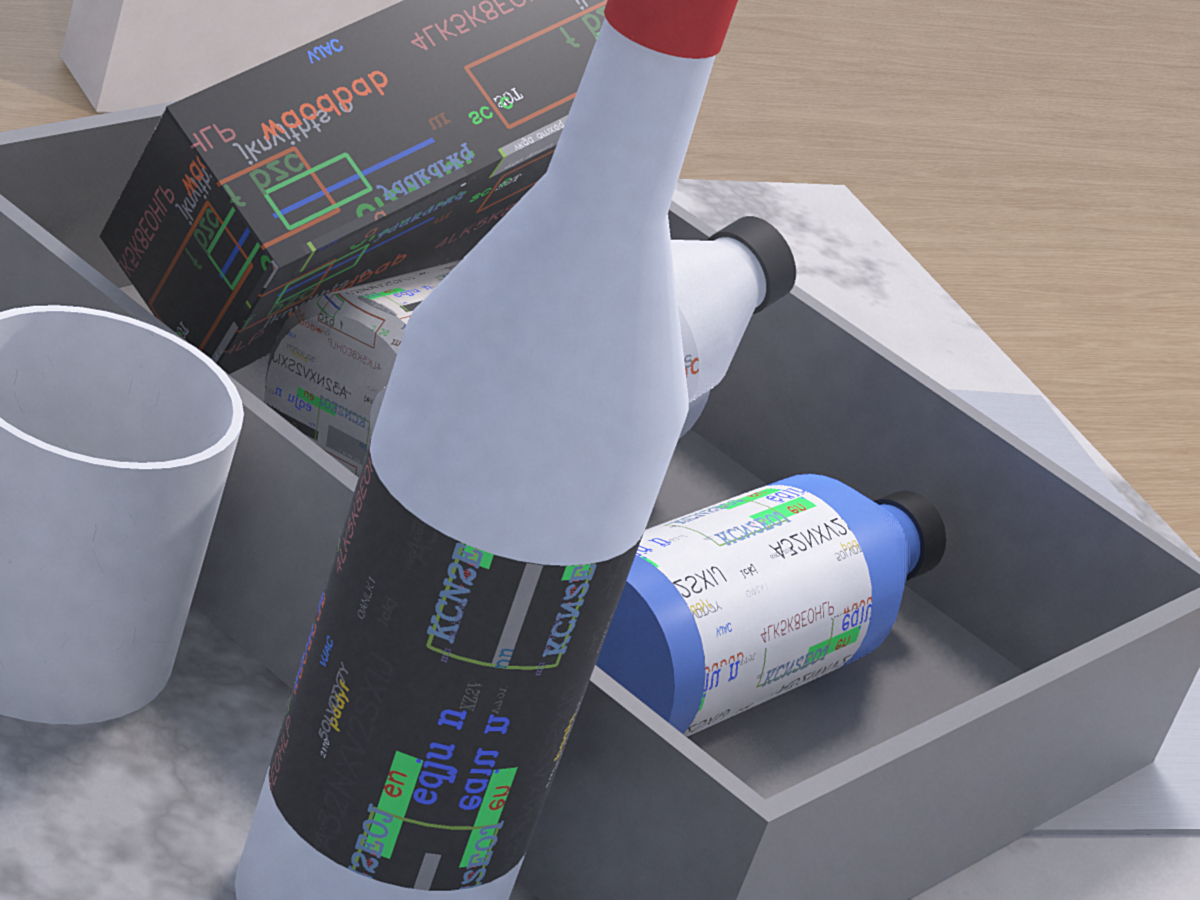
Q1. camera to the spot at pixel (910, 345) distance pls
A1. approximately 1320 millimeters

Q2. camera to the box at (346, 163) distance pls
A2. approximately 1018 millimeters

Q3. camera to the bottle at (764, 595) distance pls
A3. approximately 998 millimeters

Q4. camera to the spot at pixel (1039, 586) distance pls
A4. approximately 1107 millimeters

